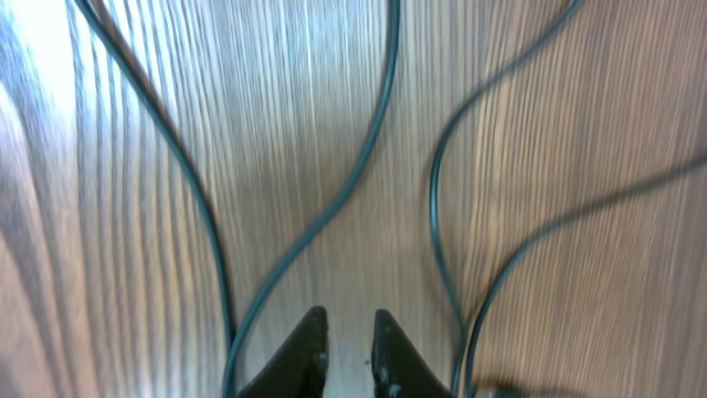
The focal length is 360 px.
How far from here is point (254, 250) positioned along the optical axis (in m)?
0.172

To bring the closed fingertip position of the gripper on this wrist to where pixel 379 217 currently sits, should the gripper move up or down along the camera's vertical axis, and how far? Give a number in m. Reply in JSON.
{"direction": "up", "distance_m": 0.025}

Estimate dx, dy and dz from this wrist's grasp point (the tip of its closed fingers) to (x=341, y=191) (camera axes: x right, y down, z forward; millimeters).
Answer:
(-5, -38, 73)

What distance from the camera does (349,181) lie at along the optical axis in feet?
0.543

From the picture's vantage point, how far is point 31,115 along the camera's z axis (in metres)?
0.150

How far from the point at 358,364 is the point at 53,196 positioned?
168mm

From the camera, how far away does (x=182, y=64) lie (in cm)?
14.9

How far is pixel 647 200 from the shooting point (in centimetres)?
18.3

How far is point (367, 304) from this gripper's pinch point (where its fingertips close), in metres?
0.092

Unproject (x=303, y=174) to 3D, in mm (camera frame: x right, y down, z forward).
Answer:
(-23, -12, 165)

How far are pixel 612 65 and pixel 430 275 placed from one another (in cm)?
13.1

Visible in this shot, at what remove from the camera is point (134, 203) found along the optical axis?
163 mm

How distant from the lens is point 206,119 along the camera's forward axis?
0.156 m

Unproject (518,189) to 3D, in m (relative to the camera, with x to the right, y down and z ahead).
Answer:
(0.081, -0.005, 0.175)

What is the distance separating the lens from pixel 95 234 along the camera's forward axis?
0.165 meters

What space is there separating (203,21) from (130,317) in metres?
0.144

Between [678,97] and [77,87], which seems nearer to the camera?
[77,87]

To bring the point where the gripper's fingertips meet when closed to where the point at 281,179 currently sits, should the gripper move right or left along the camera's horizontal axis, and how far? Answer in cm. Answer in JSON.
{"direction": "left", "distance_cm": 3.3}

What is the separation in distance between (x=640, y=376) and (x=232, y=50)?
285 millimetres

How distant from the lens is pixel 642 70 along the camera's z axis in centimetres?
16.6

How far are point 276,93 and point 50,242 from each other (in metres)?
0.126

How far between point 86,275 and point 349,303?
0.417ft

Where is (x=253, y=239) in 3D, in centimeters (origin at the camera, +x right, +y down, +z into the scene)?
(-4.8, 1.9, 17.1)

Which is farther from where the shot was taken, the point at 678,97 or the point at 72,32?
the point at 678,97

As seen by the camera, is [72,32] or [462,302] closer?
[72,32]
